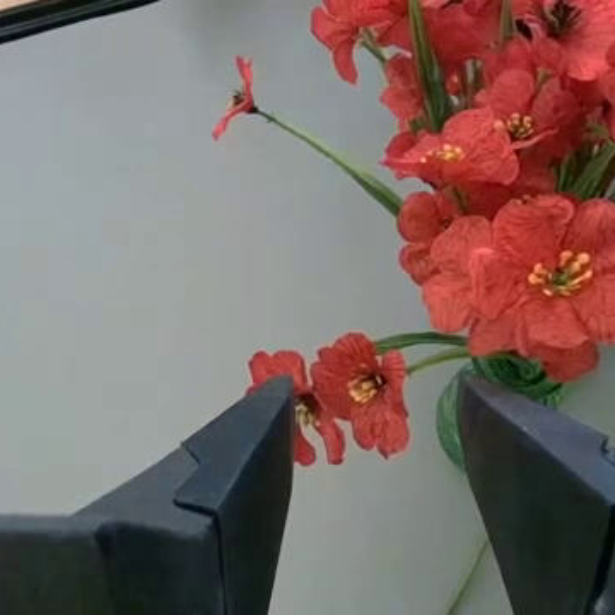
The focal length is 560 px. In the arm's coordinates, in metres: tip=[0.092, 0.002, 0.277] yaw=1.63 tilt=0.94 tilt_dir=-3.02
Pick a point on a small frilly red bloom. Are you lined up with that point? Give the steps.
Small frilly red bloom: pixel (357, 392)
Going straight down, the gripper lands at: (379, 597)
Error right in the image ≈ -0.004 m
Error up in the image ≈ 0.016 m
Image right, in the arm's axes = (cos(yaw), sin(yaw)) = (cos(1.63), sin(1.63)) = (-0.059, 0.998)
Image up, in the arm's axes = (-sin(yaw), cos(yaw)) = (-0.998, -0.059)
Move = error right × image right + error up × image up = -0.004 × (-0.059, 0.998) + 0.016 × (-0.998, -0.059) = (-0.016, -0.005) m
New position = tip + move = (0.092, 0.002) + (-0.016, -0.005) = (0.076, -0.003) m
Length of the move = √((-0.016)² + (-0.005)²) = 0.017 m
Lined up (within 0.02 m)? 0.017 < 0.02, so yes
